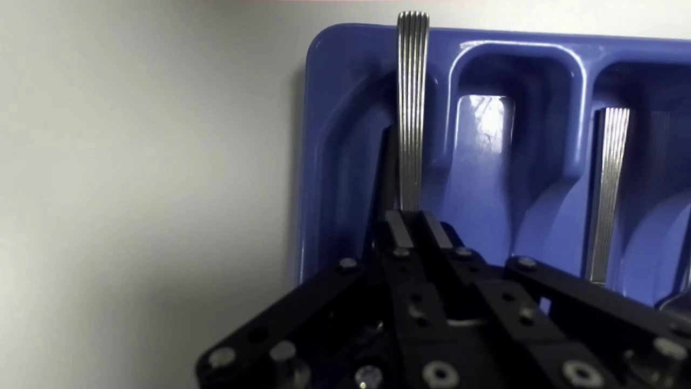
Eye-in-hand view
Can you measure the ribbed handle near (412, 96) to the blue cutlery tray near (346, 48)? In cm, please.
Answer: 5.5 centimetres.
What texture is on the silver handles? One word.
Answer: Ribbed
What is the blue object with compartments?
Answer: A cutlery tray
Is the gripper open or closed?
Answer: The gripper is closed on a silver handle.
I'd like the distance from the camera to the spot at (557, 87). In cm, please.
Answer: 19.7 centimetres.
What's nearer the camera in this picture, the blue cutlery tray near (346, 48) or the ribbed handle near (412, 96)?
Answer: The ribbed handle.
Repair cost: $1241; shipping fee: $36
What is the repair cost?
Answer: The repair cost is $1241.
